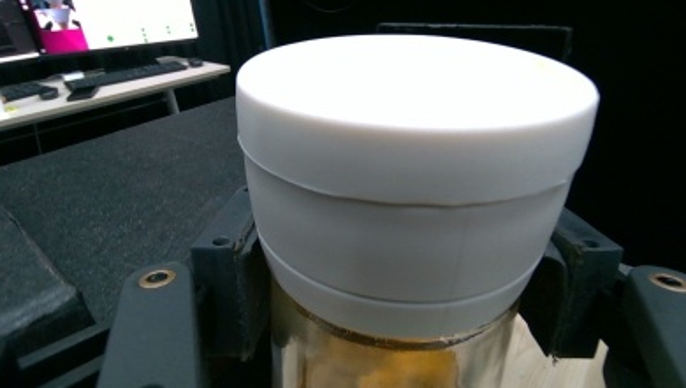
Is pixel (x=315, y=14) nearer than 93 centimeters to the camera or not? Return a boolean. false
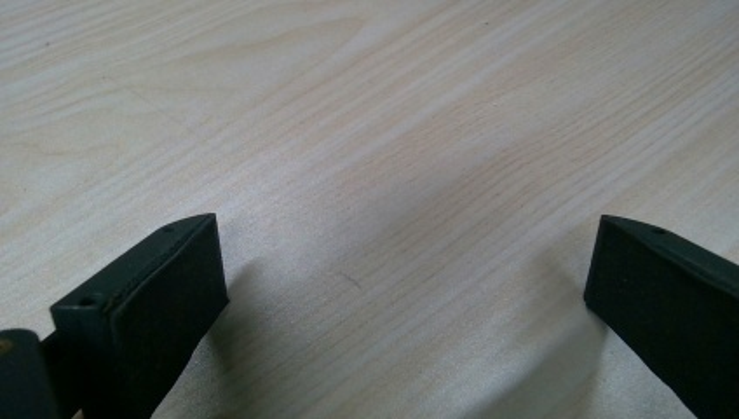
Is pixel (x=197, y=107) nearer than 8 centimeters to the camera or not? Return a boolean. false
